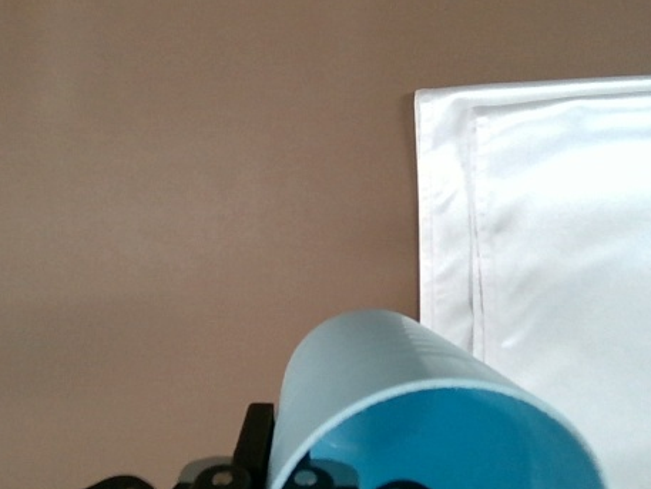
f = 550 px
Quick one: depth of the point at (136, 302), in m? Format: JSON
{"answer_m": 0.451}

Are the camera and the blue cup at (435, 451) separated by more than 0.096 meters? Format: JSON
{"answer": true}

How far would I have to move to get from the blue cup at (435, 451) to the point at (225, 419) in a straight line, in m? Format: JSON
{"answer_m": 0.299}

Could you work out the distance between the point at (483, 171) and the point at (136, 302), in m? Format: JSON
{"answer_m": 0.300}

what is distance of the point at (218, 248) to the camera
Report lengths in m. Format: JSON
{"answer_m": 0.448}

Camera-to-point at (483, 171) range, in m? Format: JSON
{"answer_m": 0.436}

